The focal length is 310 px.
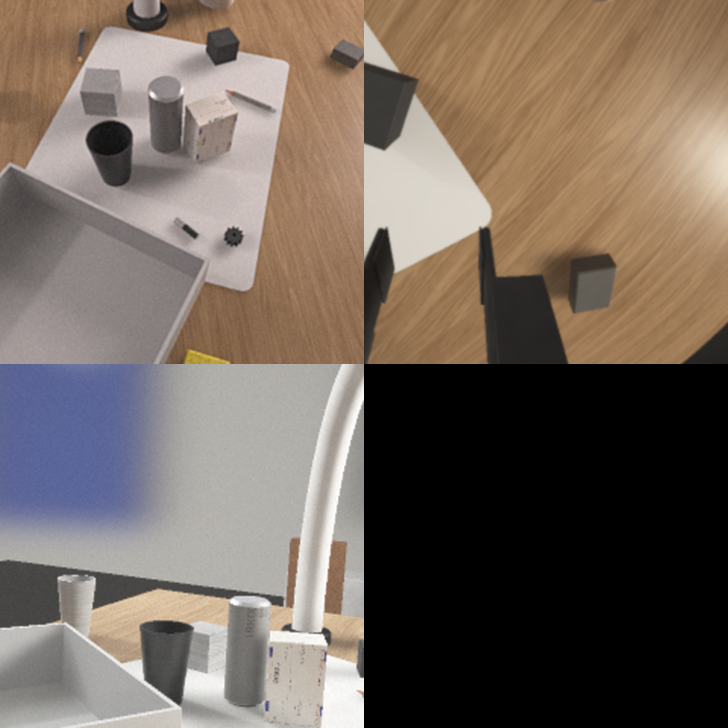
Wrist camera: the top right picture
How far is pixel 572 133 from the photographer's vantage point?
0.834 ft

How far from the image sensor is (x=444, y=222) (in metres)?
0.256

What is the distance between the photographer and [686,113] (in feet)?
0.893

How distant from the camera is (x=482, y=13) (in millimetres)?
205

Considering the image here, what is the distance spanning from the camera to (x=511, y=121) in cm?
24.0

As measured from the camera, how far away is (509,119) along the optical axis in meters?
0.239

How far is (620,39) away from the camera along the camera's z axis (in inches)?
9.25

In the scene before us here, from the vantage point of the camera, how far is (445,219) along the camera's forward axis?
10.06 inches
